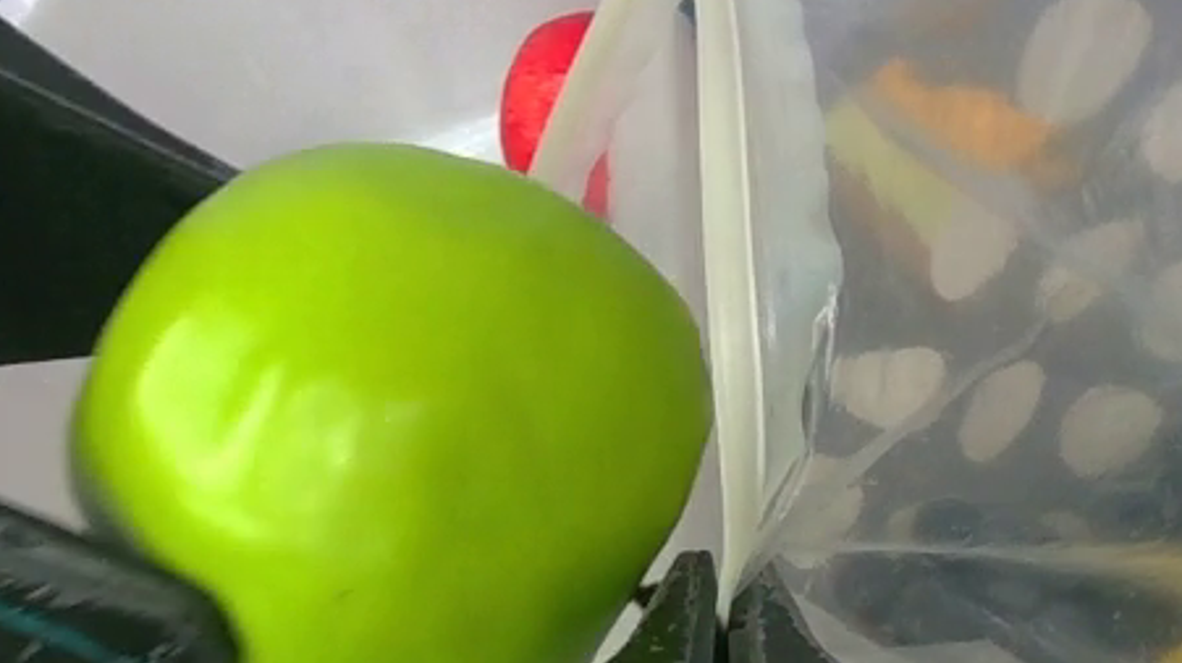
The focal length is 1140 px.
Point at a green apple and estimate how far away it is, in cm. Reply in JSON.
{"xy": [391, 431], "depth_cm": 12.1}
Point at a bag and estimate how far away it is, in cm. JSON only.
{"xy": [1130, 410], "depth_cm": 29.9}
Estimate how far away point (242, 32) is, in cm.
44.4
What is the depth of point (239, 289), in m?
0.123
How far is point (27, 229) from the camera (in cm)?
17.2
